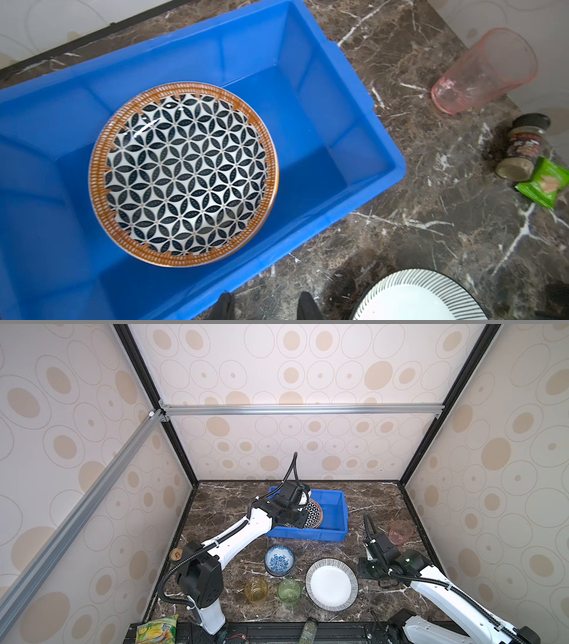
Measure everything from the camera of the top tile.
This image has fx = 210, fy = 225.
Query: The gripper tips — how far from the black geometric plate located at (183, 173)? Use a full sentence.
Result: The Euclidean distance from the gripper fingertips to the black geometric plate located at (183, 173) is 20.8 cm.
